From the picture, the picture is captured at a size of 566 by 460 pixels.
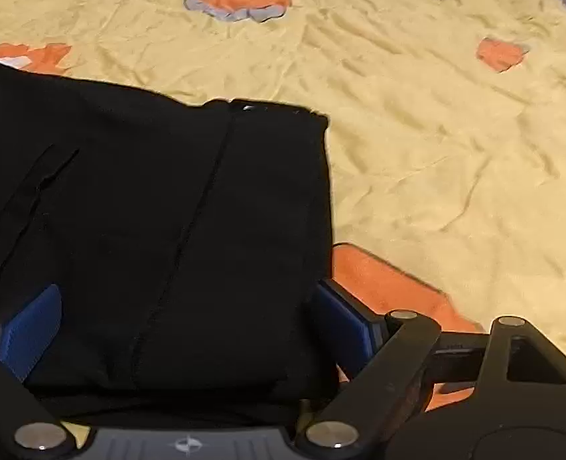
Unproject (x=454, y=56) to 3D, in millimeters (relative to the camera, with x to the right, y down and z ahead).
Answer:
(155, -145, 399)

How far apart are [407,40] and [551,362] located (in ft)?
1.255

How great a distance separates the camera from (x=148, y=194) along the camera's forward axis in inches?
6.91

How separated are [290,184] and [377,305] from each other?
0.186ft

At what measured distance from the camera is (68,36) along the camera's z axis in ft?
1.116

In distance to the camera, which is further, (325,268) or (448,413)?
(325,268)

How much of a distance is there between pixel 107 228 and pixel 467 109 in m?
0.257

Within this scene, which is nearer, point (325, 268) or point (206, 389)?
point (206, 389)

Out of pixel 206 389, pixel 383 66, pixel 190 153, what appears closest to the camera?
pixel 206 389

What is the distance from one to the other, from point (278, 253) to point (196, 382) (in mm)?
58

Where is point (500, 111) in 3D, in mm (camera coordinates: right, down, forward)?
(158, -79, 324)

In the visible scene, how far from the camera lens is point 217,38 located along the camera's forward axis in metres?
0.359

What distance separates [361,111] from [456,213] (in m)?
0.096

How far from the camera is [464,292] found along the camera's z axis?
0.193m

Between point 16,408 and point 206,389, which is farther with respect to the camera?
point 206,389

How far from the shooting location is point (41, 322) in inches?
4.09

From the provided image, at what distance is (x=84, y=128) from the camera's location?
7.95 inches

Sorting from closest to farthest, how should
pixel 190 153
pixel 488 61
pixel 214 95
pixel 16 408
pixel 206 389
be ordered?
pixel 16 408, pixel 206 389, pixel 190 153, pixel 214 95, pixel 488 61

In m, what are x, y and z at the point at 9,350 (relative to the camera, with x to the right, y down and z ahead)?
(-0.052, 0.025, 0.085)

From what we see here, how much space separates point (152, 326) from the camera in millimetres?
132

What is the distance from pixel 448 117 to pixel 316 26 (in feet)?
0.533

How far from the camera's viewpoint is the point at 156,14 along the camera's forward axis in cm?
38.8

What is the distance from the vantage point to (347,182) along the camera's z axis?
0.787 ft
